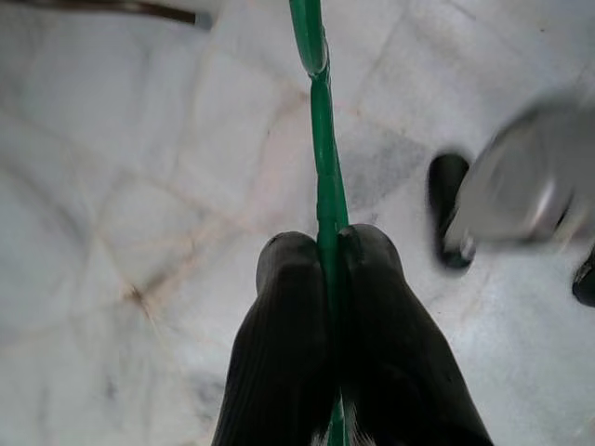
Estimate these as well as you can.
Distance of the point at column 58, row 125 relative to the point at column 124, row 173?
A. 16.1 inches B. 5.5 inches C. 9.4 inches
C.
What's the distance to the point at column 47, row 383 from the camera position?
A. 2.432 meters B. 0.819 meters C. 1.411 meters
B.
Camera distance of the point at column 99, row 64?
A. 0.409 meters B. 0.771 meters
B.
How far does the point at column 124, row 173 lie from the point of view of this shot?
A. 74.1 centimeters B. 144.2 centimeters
A.
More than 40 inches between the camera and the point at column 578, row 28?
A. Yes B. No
B.
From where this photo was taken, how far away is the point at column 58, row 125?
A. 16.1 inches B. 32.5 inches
B.
